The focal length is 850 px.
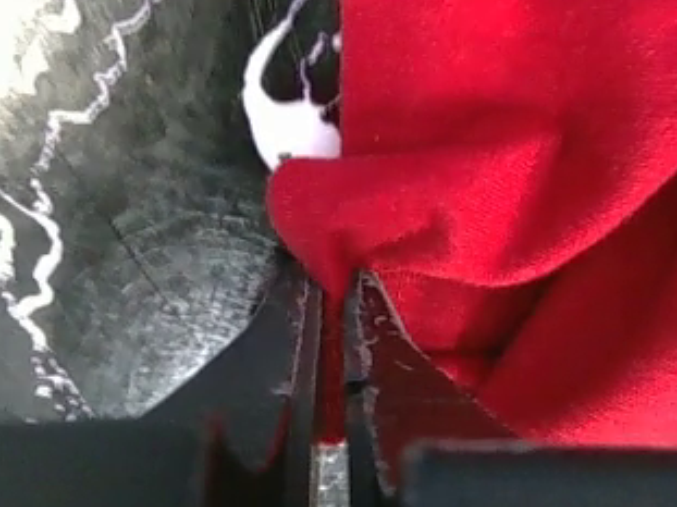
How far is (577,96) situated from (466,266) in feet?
0.104

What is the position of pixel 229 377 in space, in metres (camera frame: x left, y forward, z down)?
(0.012, 0.096, 0.014)

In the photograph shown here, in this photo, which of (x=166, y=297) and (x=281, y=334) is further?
(x=166, y=297)

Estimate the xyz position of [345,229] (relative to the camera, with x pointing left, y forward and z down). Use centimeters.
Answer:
(-0.1, 13.4, -0.4)

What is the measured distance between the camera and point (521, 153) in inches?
5.13

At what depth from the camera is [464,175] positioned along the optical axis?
0.130 m

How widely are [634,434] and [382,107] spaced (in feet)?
0.228

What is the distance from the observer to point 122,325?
0.160 m

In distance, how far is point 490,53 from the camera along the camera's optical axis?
0.128m

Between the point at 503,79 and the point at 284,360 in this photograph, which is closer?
the point at 284,360

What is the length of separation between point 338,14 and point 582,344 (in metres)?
0.067

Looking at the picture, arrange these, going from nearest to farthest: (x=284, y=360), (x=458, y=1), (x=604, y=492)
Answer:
(x=604, y=492), (x=284, y=360), (x=458, y=1)

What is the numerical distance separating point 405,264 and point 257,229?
3.0 cm

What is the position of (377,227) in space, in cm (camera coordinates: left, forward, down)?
(-0.6, 13.4, -0.4)

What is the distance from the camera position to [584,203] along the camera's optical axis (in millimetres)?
130

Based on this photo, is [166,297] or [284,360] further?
[166,297]

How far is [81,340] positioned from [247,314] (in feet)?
0.103

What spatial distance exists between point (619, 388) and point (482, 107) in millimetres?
51

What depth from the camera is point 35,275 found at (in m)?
0.152

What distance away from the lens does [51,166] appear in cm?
14.0

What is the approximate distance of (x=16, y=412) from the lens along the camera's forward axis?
6.64 inches

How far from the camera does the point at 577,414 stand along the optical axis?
0.466 feet

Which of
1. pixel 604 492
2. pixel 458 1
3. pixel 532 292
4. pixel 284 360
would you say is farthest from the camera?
pixel 532 292
